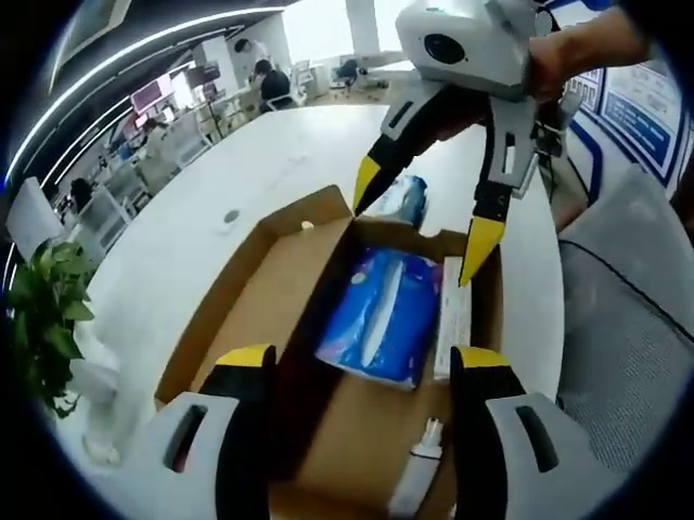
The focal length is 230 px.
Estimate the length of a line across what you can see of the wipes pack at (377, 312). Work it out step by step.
True span: about 8.6 cm
Opposite edges: (341, 302), (431, 327)
Span in pixels = sqrt((431 - 341)^2 + (327 - 302)^2) = 93 px
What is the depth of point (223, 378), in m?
0.066
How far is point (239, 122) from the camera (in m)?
3.219
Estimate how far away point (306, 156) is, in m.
0.526
